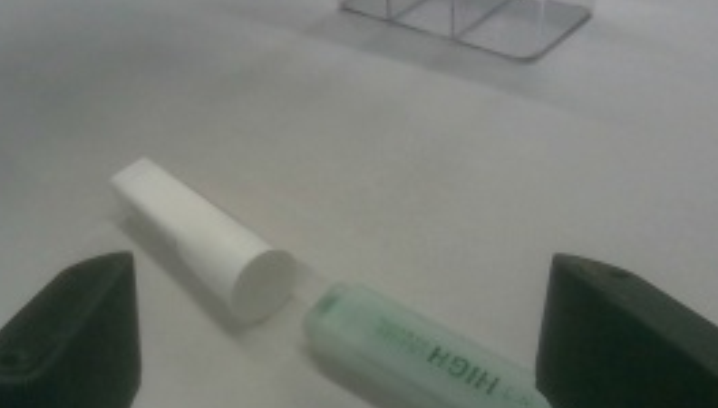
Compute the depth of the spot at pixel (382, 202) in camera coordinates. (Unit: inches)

Roughly 9.2in.

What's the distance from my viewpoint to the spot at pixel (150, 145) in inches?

Roughly 10.9in.

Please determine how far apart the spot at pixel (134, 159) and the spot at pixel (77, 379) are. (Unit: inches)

Roughly 8.7in.

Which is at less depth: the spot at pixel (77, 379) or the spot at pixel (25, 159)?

The spot at pixel (77, 379).

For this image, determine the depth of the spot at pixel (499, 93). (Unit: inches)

Roughly 10.9in.

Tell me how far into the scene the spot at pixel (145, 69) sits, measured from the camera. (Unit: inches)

Roughly 13.1in.

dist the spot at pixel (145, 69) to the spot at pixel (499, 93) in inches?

Roughly 7.7in.

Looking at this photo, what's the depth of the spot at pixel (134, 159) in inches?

Roughly 10.7in.

